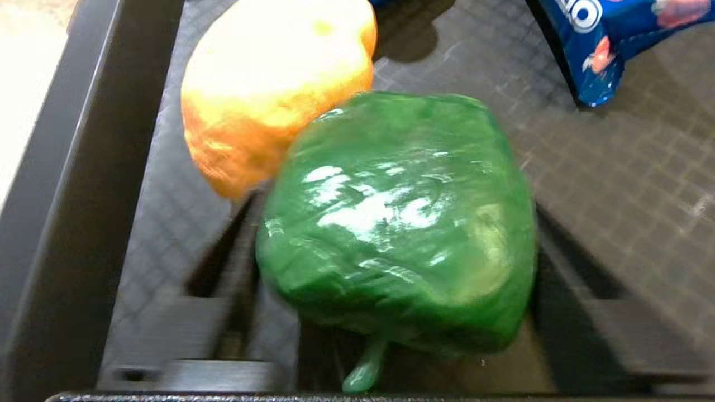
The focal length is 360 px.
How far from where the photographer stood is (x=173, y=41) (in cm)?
23.2

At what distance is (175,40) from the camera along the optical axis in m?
0.233

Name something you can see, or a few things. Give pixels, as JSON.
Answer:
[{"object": "black mesh-floored bin", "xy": [625, 178]}, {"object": "blue snack packet", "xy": [603, 33]}, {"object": "glossy green pepper", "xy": [396, 223]}]

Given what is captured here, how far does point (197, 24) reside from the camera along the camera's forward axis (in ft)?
0.769
